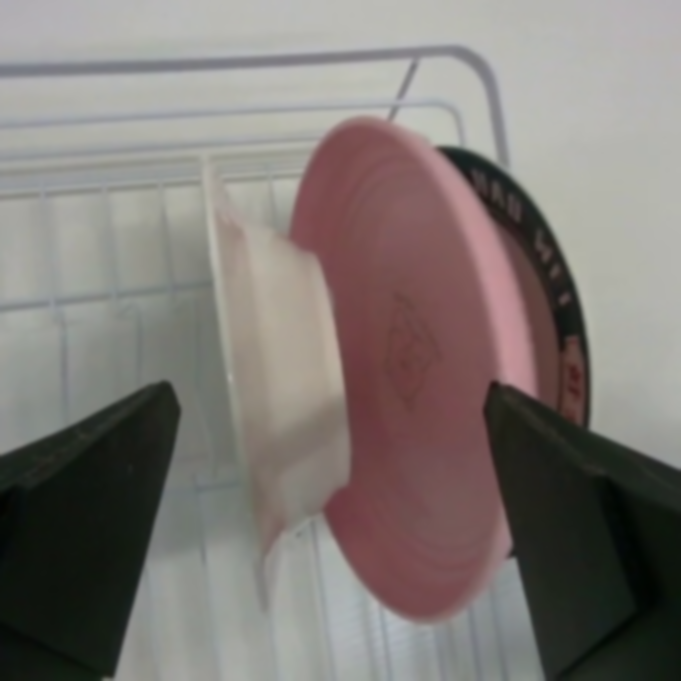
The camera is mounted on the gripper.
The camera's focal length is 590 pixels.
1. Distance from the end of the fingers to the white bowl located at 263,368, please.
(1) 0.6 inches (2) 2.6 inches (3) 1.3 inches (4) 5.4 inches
3
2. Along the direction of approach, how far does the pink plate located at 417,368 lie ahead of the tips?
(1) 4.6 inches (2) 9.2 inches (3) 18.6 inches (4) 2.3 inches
4
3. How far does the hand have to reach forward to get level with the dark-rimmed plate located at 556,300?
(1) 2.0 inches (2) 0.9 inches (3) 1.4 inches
1
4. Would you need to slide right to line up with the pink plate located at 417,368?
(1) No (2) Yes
2
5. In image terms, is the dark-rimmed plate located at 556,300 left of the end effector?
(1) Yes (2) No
2
